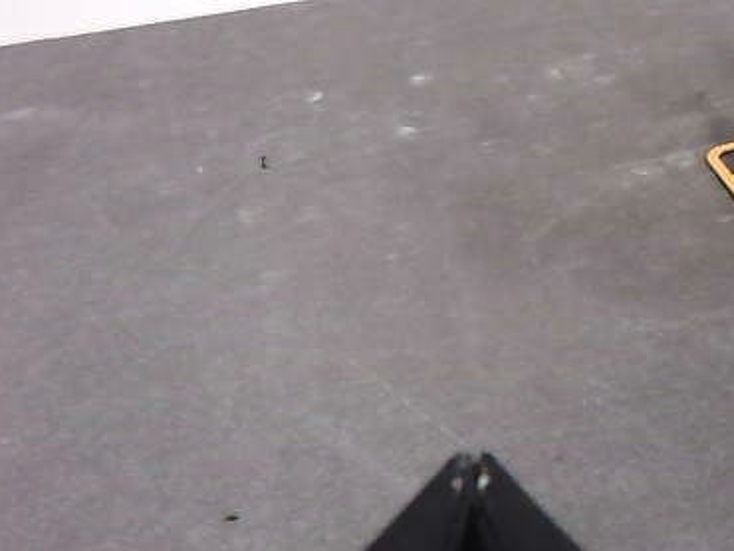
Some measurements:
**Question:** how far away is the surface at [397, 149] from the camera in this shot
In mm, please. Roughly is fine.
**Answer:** 471 mm

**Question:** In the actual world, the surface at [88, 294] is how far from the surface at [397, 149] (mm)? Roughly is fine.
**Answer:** 168 mm

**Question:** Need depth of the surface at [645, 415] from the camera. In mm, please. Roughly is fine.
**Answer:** 281 mm

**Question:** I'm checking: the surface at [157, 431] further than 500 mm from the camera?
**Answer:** no

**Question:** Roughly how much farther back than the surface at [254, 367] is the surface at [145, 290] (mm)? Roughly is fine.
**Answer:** 59 mm

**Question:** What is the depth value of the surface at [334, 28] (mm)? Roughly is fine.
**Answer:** 646 mm

